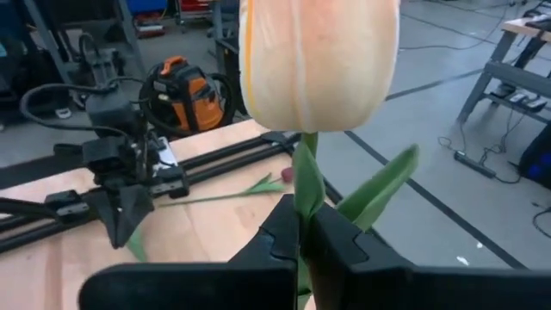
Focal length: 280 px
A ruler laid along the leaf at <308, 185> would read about 2.4 centimeters.
